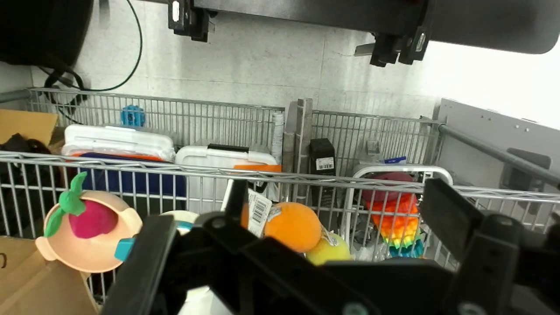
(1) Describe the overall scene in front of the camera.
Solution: A dark gripper reaches toward metal wire baskets holding a mix of colourful items and containers. A pale pink bowl-like item with a magenta and green object sits on the left, round orange and yellow objects are near the middle, and a rainbow-coloured bumpy item is on the right. Behind the baskets is a pale wall, with dark equipment along the top.
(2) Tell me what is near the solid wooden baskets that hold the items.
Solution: The baskets are not solid wood but metal wire, and the dark gripper is right in front of them.
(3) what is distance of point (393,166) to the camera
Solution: About 0.953 metres.
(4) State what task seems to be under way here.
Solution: The gripper seems to be picking or placing an item in a wire basket full of assorted objects.
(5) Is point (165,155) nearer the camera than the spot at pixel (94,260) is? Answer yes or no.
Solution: No.
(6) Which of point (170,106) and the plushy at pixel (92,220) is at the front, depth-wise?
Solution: The plushy at pixel (92,220).
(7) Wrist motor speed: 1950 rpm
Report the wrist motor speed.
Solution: The wrist motor speed is 1950 rpm.
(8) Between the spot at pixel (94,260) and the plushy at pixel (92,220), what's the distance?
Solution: About 0.078 metres.
